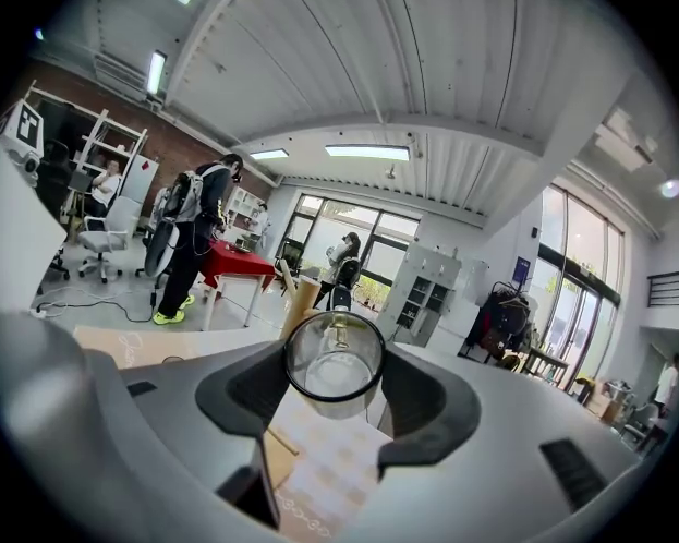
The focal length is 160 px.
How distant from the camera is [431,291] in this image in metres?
2.275

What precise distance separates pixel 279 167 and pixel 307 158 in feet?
4.602

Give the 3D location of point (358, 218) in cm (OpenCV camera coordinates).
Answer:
(44.8, -127.8, 385.1)

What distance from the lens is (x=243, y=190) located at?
387.6 centimetres

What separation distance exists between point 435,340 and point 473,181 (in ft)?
7.970

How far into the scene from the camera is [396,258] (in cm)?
340.1

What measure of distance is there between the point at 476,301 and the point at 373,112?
3229mm

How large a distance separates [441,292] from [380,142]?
2.443m

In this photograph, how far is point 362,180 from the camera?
3284 mm

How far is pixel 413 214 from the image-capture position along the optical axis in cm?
314.1

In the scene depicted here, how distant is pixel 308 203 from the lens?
4.517m

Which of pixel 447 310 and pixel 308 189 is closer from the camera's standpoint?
pixel 447 310

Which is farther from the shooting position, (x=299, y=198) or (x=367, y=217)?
(x=299, y=198)

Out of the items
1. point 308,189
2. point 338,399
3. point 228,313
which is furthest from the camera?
point 308,189

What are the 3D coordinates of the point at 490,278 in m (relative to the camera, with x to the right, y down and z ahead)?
(2.643, 0.147, 2.287)

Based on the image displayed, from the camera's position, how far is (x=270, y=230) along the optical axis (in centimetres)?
466.6

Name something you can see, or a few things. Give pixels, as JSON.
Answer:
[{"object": "clear glass cup", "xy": [334, 365]}]

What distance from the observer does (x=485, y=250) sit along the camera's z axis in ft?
7.829
